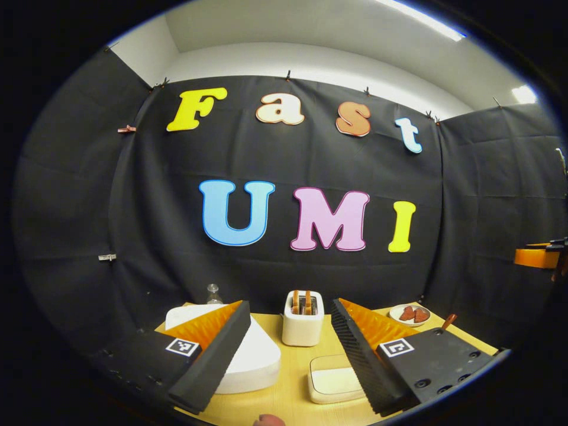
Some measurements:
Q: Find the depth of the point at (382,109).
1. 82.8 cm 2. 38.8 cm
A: 1. 82.8 cm
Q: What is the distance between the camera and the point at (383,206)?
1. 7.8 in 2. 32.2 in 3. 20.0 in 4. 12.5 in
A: 2. 32.2 in
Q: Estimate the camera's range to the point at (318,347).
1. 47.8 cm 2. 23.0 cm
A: 1. 47.8 cm
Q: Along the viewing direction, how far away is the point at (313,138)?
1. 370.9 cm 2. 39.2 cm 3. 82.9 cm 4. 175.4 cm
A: 3. 82.9 cm
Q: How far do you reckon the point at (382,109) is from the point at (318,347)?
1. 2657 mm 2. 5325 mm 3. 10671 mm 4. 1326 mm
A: 4. 1326 mm
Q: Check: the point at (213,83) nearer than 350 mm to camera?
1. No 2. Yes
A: 1. No
